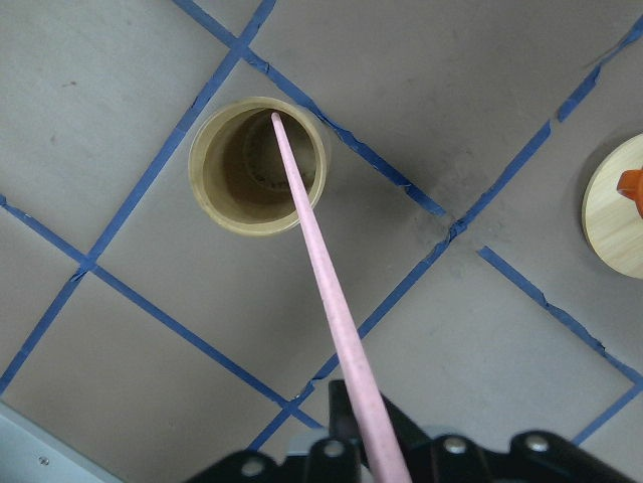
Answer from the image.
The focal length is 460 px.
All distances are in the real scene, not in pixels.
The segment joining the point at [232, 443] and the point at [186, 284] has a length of 176 mm.
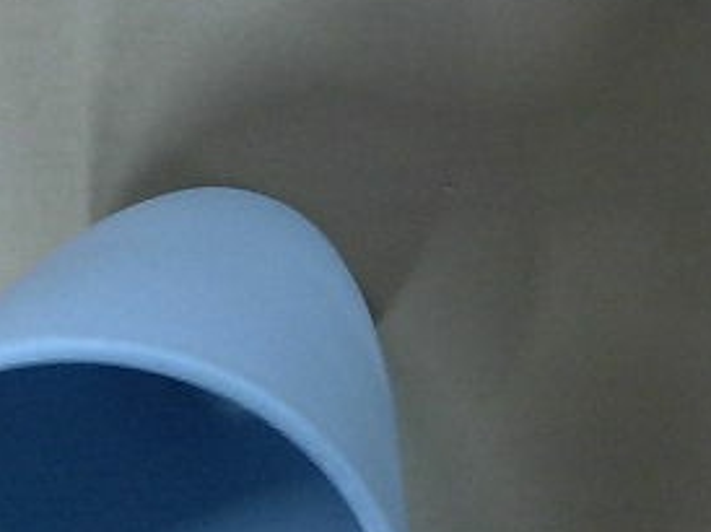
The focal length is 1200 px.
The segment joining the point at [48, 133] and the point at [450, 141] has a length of 80 mm.
